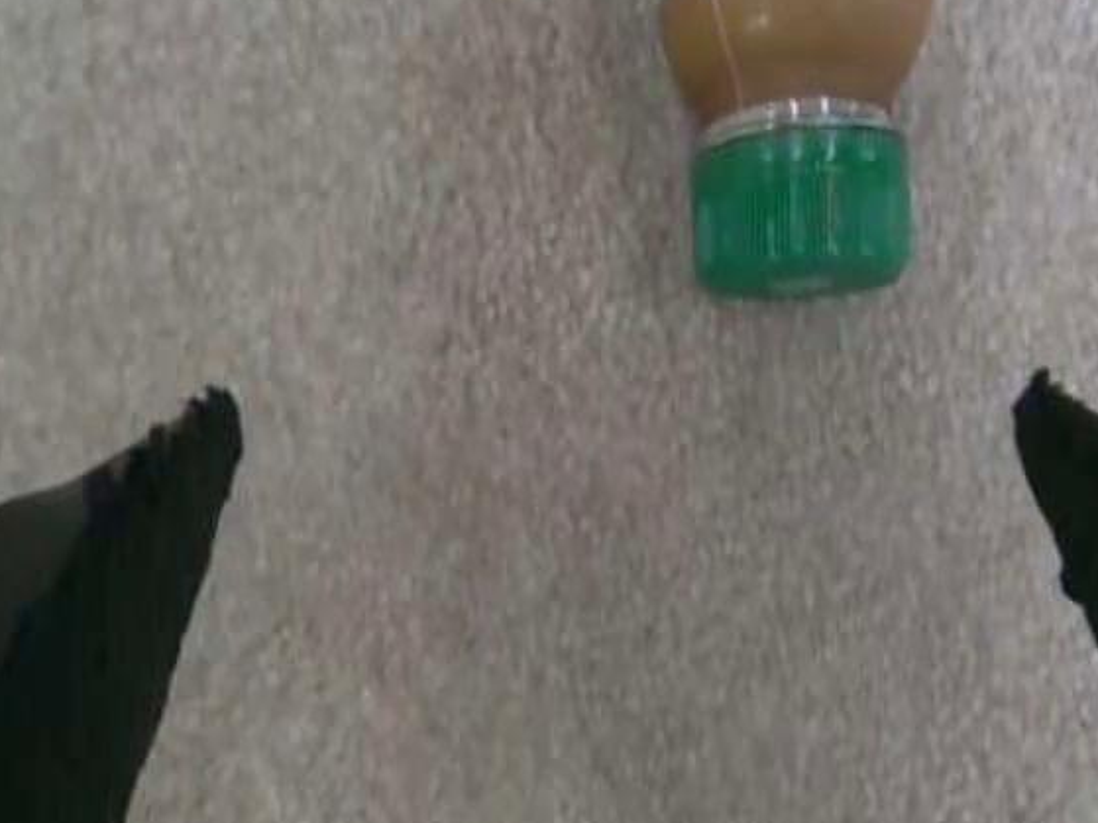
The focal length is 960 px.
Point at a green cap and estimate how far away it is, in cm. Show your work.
Pixel: (800, 205)
Edge pixels: (693, 216), (909, 207)
Size in the image = sqrt((909 - 693)**2 + (216 - 207)**2) = 216 px
Actual size ~ 3.8 cm
Distance = focal length * actual size / size in the image = 960 * 3.8 / 216 = 16.9 cm
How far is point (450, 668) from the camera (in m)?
0.210
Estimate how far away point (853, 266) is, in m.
0.170
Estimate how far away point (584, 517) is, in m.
0.210
